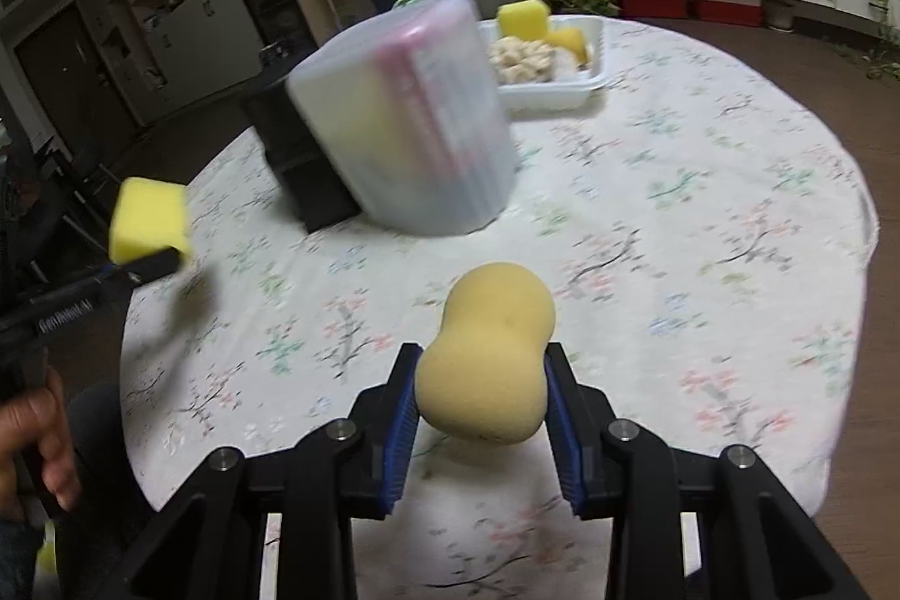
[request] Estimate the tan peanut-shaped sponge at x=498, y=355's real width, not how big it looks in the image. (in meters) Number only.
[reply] 0.031
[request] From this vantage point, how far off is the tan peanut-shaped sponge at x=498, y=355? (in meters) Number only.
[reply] 0.100
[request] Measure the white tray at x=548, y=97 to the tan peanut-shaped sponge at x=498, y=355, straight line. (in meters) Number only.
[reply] 0.251
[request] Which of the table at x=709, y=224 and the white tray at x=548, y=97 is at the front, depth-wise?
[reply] table
